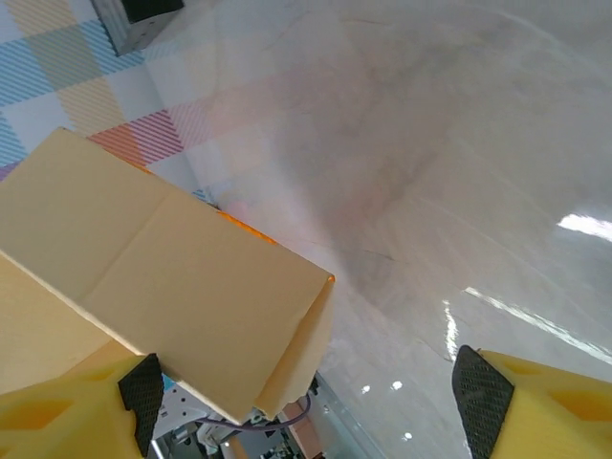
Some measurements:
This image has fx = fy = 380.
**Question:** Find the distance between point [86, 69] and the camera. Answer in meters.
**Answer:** 0.664 metres

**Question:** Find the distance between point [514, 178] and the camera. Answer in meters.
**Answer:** 0.097 metres

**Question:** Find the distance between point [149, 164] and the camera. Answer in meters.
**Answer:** 0.752 metres

